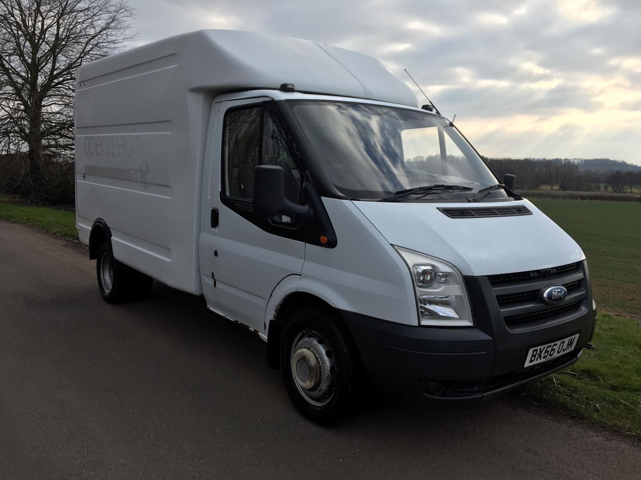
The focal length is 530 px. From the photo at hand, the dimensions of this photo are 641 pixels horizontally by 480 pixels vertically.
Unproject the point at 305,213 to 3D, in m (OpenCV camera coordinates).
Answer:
(-0.10, -0.18, 3.59)

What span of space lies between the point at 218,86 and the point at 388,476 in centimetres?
322

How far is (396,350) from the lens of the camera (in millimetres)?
3137

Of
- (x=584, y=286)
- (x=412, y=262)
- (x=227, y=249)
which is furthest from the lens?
(x=227, y=249)

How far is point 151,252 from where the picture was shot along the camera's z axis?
5562mm

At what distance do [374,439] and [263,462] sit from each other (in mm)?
781

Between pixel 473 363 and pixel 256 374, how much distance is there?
2.20 metres

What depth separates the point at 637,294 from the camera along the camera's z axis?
1227cm

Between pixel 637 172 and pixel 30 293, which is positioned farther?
pixel 637 172

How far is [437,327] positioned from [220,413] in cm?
182

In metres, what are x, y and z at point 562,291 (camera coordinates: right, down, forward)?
(1.54, 0.33, 3.40)

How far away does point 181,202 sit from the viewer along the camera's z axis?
4938mm

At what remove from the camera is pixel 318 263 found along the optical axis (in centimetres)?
358

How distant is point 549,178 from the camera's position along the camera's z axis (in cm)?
3638

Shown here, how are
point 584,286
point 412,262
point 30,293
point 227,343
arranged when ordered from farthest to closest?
point 30,293 > point 227,343 > point 584,286 > point 412,262

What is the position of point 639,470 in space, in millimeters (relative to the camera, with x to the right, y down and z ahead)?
(1990, 1439, 3326)

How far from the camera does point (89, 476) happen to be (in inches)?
122

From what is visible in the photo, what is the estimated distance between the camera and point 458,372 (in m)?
3.09

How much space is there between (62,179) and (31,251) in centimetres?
1726

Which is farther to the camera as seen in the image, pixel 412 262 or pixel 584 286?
pixel 584 286

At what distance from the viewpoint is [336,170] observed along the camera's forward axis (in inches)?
144

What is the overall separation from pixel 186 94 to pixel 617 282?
14.1m

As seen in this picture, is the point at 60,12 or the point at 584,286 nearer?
the point at 584,286
